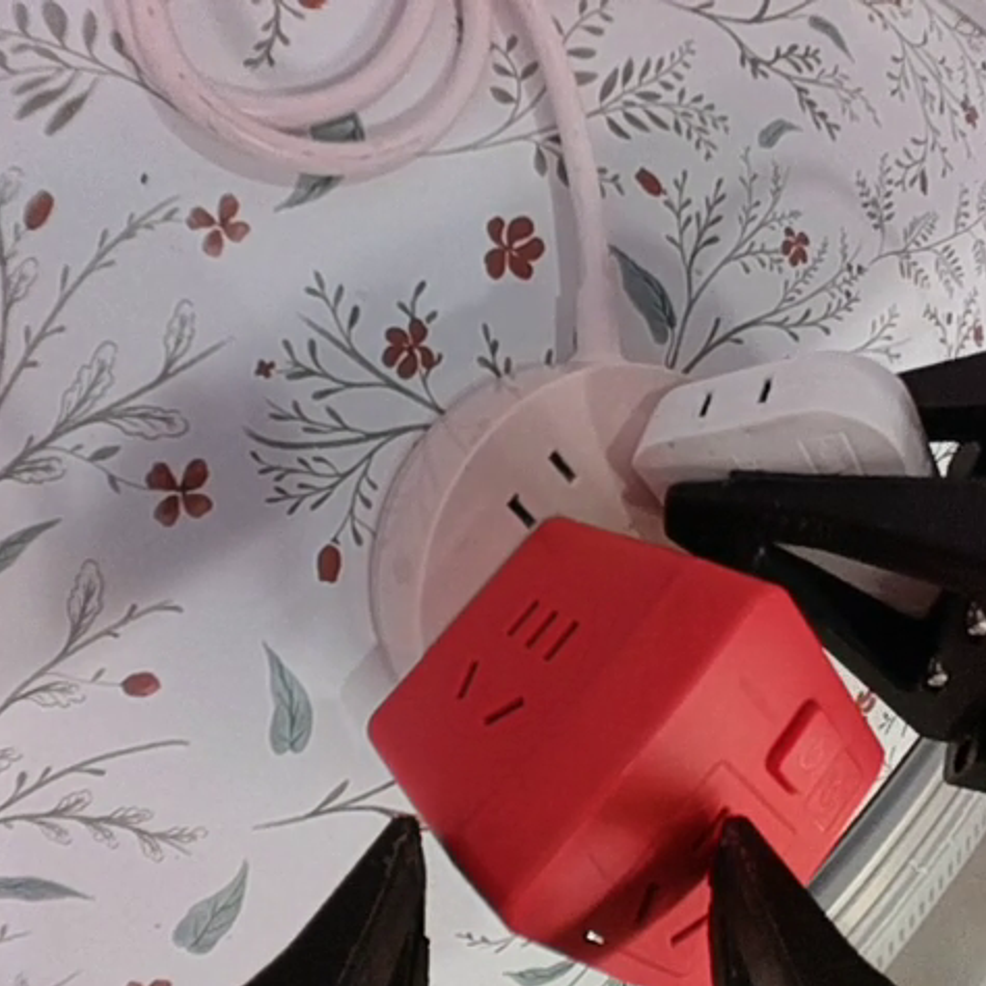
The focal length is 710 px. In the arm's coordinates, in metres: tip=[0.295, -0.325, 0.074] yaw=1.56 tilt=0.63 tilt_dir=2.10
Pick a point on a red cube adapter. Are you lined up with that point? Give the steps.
Red cube adapter: pixel (630, 694)
Going straight down, the gripper lands at: (569, 854)
Gap right in the picture ≈ 0.008 m
Gap up in the picture ≈ 0.025 m
Picture right, in the arm's axes = (cos(yaw), sin(yaw)) = (cos(1.56), sin(1.56)) = (0.011, 1.000)
Picture up, in the arm's axes = (-sin(yaw), cos(yaw)) = (-1.000, 0.011)
Move = gap right × picture right + gap up × picture up = 0.008 × (0.011, 1.000) + 0.025 × (-1.000, 0.011) = (-0.025, 0.008) m
Goal = tip + move = (0.295, -0.325) + (-0.025, 0.008) = (0.270, -0.317) m
Length of the move = √((-0.025)² + 0.008²) = 0.026 m
Lined up (within 0.02 m)? 0.026 ≥ 0.02, so no
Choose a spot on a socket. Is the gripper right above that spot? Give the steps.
Socket: pixel (534, 447)
Going straight down, the gripper lands at: (569, 854)
Gap right in the picture ≈ 0.022 m, ignoring height (the point only appears left of the landing spot because of the viewpoint)
Gap up in the picture ≈ 0.054 m
Picture right, in the arm's axes = (cos(yaw), sin(yaw)) = (cos(1.56), sin(1.56)) = (0.011, 1.000)
Picture up, in the arm's axes = (-sin(yaw), cos(yaw)) = (-1.000, 0.011)
Move = gap right × picture right + gap up × picture up = 0.022 × (0.011, 1.000) + 0.054 × (-1.000, 0.011) = (-0.054, 0.023) m
Goal = tip + move = (0.295, -0.325) + (-0.054, 0.023) = (0.241, -0.302) m
Length of the move = √((-0.054)² + 0.023²) = 0.059 m
Lined up (within 0.02 m)? 0.059 ≥ 0.02, so no
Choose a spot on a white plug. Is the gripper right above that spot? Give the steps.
White plug: pixel (814, 414)
Going straight down, the gripper lands at: (569, 854)
Gap right in the picture ≈ 0.049 m
Gap up in the picture ≈ 0.062 m
Picture right, in the arm's axes = (cos(yaw), sin(yaw)) = (cos(1.56), sin(1.56)) = (0.011, 1.000)
Picture up, in the arm's axes = (-sin(yaw), cos(yaw)) = (-1.000, 0.011)
Move = gap right × picture right + gap up × picture up = 0.049 × (0.011, 1.000) + 0.062 × (-1.000, 0.011) = (-0.061, 0.050) m
Goal = tip + move = (0.295, -0.325) + (-0.061, 0.050) = (0.234, -0.275) m
Length of the move = √((-0.061)² + 0.050²) = 0.079 m
Lined up (within 0.02 m)? 0.079 ≥ 0.02, so no
